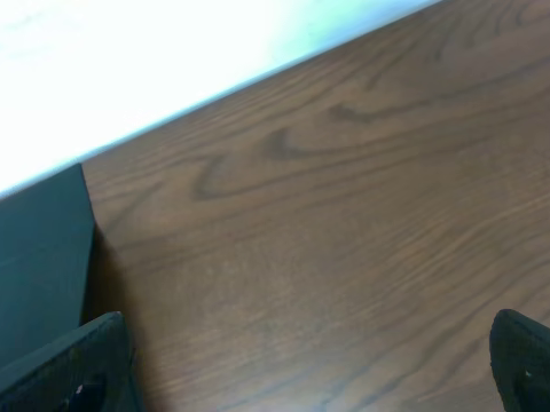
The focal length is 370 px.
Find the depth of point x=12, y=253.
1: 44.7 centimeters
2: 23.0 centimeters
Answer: 1
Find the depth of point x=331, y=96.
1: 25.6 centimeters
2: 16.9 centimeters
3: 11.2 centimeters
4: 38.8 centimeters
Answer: 4
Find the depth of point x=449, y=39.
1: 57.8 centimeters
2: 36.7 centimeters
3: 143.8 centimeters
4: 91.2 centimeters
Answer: 2
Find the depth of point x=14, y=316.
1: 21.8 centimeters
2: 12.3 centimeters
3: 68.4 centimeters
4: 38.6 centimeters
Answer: 4
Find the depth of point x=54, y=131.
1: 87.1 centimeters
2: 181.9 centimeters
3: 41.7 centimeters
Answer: 3
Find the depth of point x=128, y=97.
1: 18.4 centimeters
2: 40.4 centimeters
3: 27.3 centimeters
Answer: 2
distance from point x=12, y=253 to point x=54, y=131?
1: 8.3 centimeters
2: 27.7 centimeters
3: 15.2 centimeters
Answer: 3
